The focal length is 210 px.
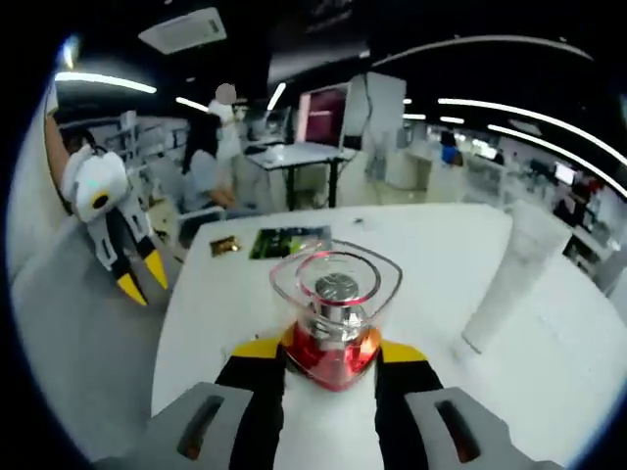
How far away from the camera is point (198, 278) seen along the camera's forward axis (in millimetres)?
288

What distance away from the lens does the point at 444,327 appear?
8.98 inches

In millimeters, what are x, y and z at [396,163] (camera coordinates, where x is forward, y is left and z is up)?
(3238, -1195, 1399)

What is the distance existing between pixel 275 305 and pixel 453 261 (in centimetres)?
33.8

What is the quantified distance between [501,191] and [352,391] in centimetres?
183.6

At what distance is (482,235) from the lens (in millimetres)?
479

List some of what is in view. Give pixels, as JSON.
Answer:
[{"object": "tube", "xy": [509, 279]}, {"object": "pump bottle", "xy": [335, 323]}]

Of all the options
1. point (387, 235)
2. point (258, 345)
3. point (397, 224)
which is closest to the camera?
point (258, 345)

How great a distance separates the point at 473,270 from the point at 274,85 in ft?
3.134

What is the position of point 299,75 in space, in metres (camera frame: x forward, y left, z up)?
(0.558, 0.098, 0.604)

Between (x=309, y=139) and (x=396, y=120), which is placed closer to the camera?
(x=309, y=139)

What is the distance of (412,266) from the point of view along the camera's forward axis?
344mm

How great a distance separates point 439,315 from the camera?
247 millimetres

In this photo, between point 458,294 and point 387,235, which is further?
point 387,235

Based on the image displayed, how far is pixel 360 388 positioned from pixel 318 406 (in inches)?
1.75

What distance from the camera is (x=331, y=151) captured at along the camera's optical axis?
23.66 inches

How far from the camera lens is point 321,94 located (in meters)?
0.599

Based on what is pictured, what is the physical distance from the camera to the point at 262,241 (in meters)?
0.394
